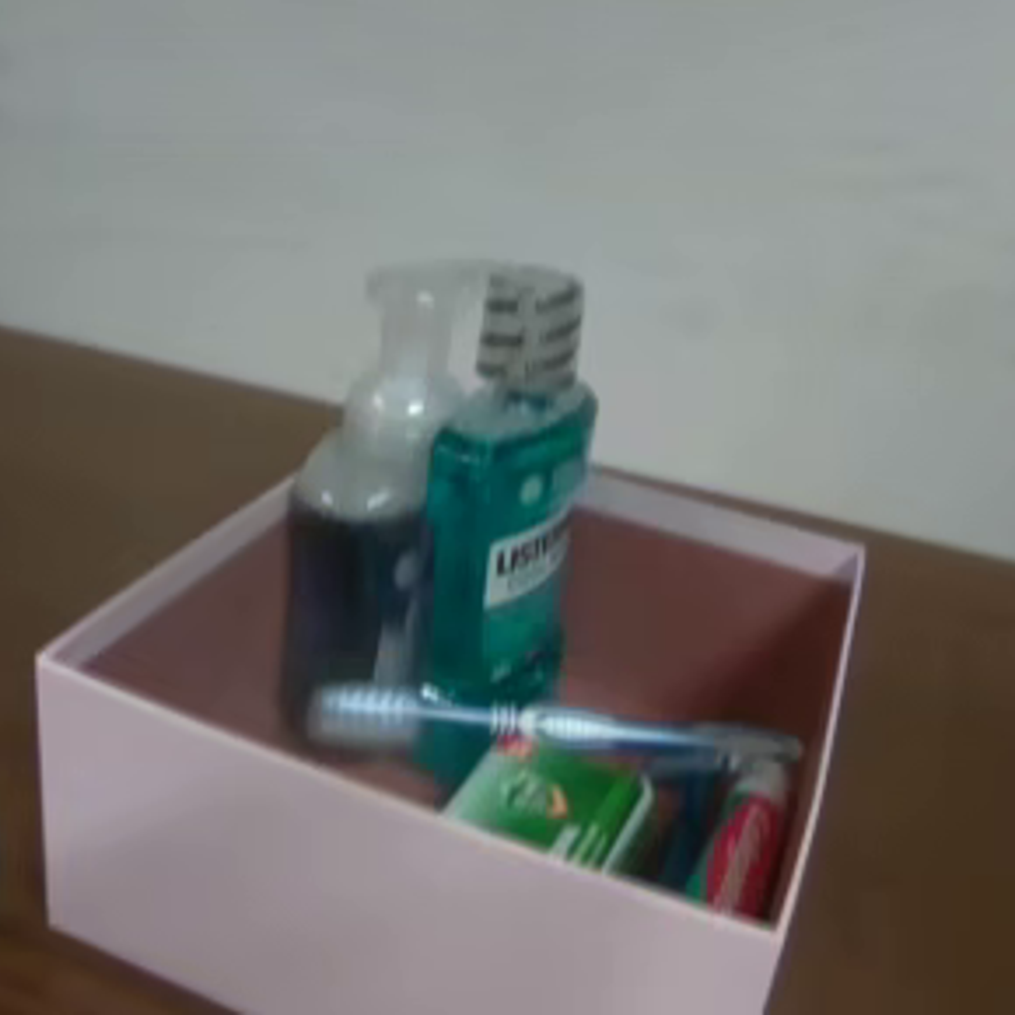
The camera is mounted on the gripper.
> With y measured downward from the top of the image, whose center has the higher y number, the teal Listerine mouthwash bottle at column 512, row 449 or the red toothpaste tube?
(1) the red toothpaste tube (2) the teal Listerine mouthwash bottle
(1) the red toothpaste tube
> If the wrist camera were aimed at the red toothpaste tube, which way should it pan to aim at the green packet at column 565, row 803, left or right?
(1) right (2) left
(2) left
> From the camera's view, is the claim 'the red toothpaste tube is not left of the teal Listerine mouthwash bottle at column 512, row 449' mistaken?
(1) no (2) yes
(1) no
